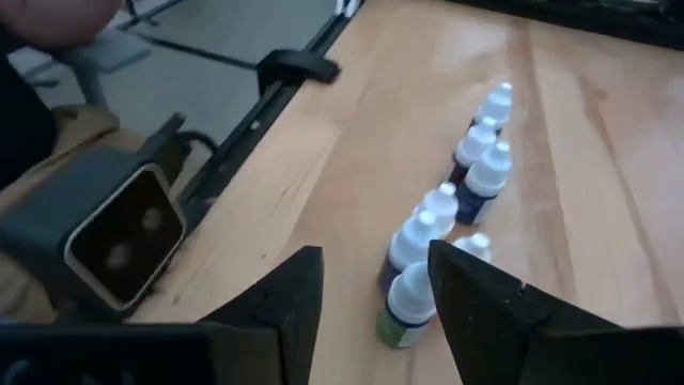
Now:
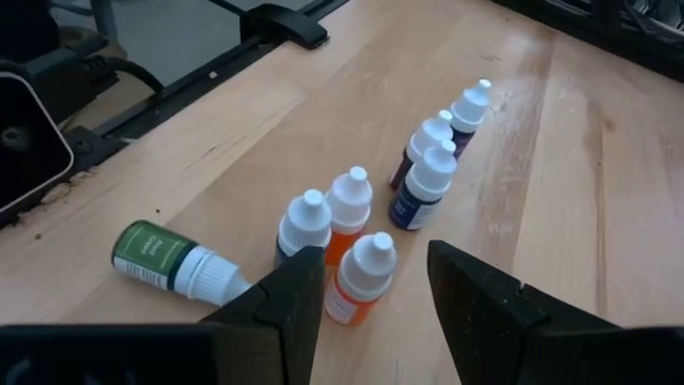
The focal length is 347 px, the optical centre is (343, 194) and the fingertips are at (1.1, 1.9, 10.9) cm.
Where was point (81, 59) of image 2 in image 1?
[172, 138]
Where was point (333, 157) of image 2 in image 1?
[389, 177]
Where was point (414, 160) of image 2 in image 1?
[468, 165]
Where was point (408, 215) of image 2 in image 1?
[473, 212]
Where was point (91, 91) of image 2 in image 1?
[179, 164]
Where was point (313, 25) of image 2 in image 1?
[324, 60]
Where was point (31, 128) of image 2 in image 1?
[158, 209]
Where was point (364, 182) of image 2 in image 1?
[452, 194]
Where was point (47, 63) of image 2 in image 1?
[153, 149]
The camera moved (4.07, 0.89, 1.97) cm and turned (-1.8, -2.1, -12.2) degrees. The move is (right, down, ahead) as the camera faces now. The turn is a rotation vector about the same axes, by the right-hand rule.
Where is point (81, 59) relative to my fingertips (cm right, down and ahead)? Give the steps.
Same point in image 1: (172, 138)
Lens distortion: small
Corrected for the turn = (172, 138) rotated by (1.8, 2.1, 12.2) degrees = (203, 95)
Shift in x = 203 - 81 = 122 px
Pixels from centre = 203 - 343 = -140 px
Depth = (focal length * move right - pixels from centre * move ahead) / shift = (347 * 4.07 - (-140) * 1.97) / 122 = (1412.29 - (-275.8)) / 122 = 1688.09 / 122 = 13.8 cm
Right of the camera = (x - centre x) * depth / focal length = (81 - 343) * 13.8 / 347 = -10.4 cm
Down from the camera = (y - centre y) * depth / focal length = (59 - 194) * 13.8 / 347 = -5.4 cm
From the fingertips = (right, down, depth) - fingertips = (-10.4, -5.4, 13.8) - (1.1, 1.9, 10.9) = (-11.5, -7.3, 2.9) cm
Between the fingers? no
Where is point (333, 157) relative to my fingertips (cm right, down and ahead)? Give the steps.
Same point in image 1: (389, 177)
Lens distortion: small
Corrected for the turn = (389, 177) rotated by (1.8, 2.1, 12.2) degrees = (406, 178)
Shift in x = 406 - 333 = 73 px
Pixels from centre = 406 - 343 = 63 px
Depth = (focal length * move right - pixels from centre * move ahead) / shift = (347 * 4.07 - 63 * 1.97) / 73 = (1412.29 - 124.11) / 73 = 1288.18 / 73 = 17.6 cm
Right of the camera = (x - centre x) * depth / focal length = (333 - 343) * 17.6 / 347 = -0.5 cm
Down from the camera = (y - centre y) * depth / focal length = (157 - 194) * 17.6 / 347 = -1.9 cm
From the fingertips = (right, down, depth) - fingertips = (-0.5, -1.9, 17.6) - (1.1, 1.9, 10.9) = (-1.6, -3.8, 6.7) cm
Between the fingers? no
